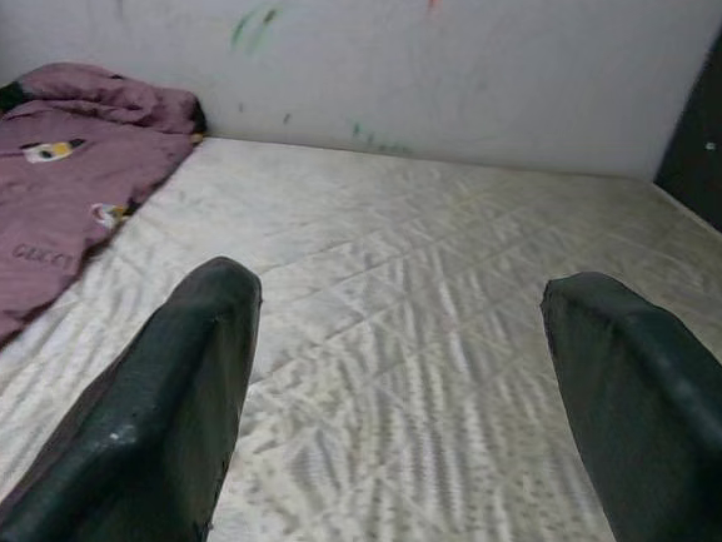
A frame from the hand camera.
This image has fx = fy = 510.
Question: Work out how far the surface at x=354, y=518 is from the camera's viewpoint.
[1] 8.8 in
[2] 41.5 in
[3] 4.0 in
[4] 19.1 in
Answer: [4] 19.1 in

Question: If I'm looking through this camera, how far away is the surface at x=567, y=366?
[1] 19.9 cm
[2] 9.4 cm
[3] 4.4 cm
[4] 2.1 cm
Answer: [2] 9.4 cm

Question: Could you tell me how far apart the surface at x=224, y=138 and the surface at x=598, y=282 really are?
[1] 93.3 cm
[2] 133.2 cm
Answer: [2] 133.2 cm

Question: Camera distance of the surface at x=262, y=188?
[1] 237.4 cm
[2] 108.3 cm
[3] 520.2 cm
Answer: [2] 108.3 cm

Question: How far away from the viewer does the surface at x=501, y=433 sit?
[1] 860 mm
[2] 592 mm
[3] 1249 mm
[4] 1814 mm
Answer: [2] 592 mm

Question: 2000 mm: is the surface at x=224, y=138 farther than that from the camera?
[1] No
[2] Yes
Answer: [1] No

